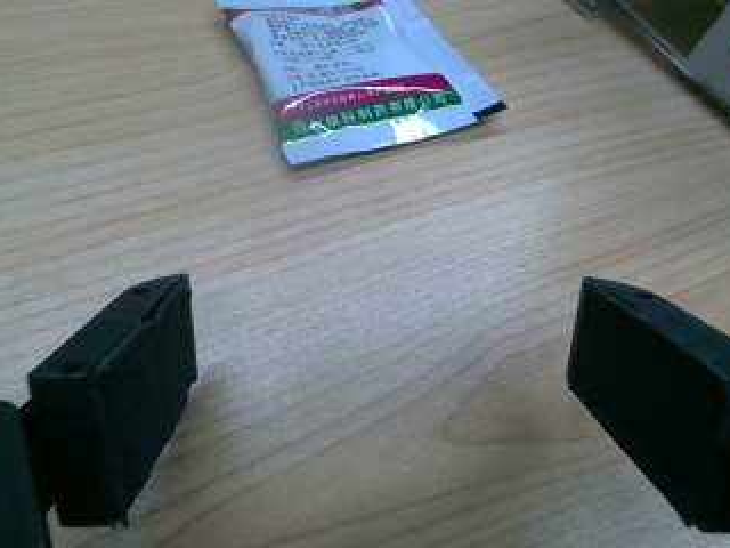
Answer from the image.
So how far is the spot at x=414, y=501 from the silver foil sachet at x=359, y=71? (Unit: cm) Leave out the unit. 12.2
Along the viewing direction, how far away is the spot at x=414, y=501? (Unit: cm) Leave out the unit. 9.9
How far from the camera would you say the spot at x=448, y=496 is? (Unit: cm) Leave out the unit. 10.0
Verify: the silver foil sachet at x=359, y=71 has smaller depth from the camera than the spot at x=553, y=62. yes
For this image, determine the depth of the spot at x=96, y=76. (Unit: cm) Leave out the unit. 15.1
